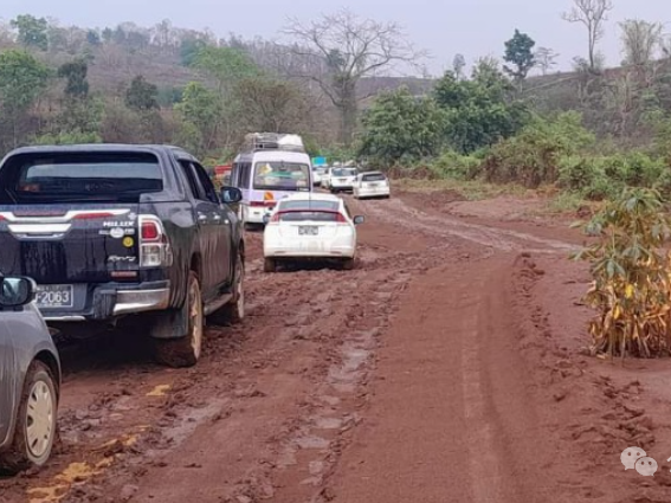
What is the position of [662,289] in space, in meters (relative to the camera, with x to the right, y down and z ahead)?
(2.66, 0.31, 8.67)

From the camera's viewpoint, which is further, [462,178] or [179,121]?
[179,121]

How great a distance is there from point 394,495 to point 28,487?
2.08 meters

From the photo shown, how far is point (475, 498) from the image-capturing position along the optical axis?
5569mm

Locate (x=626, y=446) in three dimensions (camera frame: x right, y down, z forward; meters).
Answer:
(1.69, 1.13, 6.19)

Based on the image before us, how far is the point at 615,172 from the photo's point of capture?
35121 mm

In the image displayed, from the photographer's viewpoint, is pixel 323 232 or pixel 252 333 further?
pixel 323 232

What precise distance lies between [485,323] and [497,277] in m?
4.33

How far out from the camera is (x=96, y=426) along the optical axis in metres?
7.62

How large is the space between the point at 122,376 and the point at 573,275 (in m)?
7.50

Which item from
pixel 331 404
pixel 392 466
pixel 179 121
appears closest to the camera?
pixel 392 466

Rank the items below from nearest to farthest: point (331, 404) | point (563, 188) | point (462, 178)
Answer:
point (331, 404) → point (563, 188) → point (462, 178)

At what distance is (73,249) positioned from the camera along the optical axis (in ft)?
29.2

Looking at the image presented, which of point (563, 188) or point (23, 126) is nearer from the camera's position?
point (563, 188)

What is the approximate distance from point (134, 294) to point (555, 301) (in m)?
5.41

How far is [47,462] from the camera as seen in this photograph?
6616mm

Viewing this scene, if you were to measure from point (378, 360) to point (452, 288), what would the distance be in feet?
17.7

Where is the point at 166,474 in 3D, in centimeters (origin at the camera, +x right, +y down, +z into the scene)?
(-98, 129, 630)

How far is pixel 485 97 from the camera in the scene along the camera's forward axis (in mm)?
64860

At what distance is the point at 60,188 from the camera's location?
1087cm

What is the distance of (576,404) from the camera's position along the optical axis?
23.6ft

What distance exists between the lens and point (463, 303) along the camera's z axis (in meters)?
13.3

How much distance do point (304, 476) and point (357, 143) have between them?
204ft
